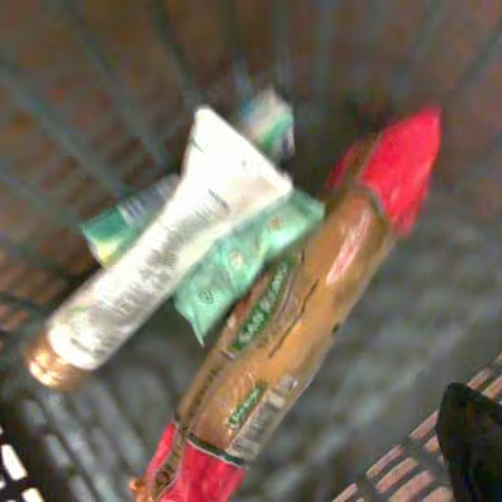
Distance from the end of the fingers to the pale green wipes pack seen at (216,283), please. Report lengths in centimetres. Format: JSON Answer: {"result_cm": 22.3}
What left-right shift would put the TCP in line with the white tube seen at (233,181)? Report lengths in centimetres. Format: JSON Count right as positive. Answer: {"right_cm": 0.8}
Moving forward 40 cm along where it's aimed, does the hand stay short of the white tube? Format: JSON Answer: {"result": false}
